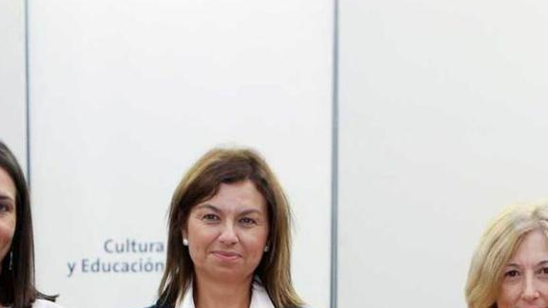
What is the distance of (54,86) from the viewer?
5438 millimetres

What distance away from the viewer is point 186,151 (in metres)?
5.41

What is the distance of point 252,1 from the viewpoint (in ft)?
17.7

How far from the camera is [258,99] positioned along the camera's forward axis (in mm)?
5395

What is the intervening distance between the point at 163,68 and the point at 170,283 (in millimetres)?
2261

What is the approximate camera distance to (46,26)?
542 centimetres

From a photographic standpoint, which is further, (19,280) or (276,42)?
(276,42)

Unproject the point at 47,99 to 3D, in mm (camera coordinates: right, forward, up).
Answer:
(-1010, 5446, 241)

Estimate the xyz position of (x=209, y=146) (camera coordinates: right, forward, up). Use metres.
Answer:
(-0.28, 5.44, 0.03)

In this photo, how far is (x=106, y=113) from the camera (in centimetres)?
543

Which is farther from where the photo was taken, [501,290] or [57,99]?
[57,99]

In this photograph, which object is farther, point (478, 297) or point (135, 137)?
point (135, 137)

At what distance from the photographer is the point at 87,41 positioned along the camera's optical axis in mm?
5423

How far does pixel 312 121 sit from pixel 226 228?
7.50 ft

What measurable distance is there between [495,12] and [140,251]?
188 cm

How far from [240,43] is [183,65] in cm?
27

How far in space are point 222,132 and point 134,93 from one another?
0.43 m

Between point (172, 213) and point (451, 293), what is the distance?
240 centimetres

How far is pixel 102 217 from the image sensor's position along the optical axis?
5.46m

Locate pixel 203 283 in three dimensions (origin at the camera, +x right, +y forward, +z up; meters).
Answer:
(-0.19, 3.23, -0.34)

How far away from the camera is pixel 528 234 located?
10.2 feet
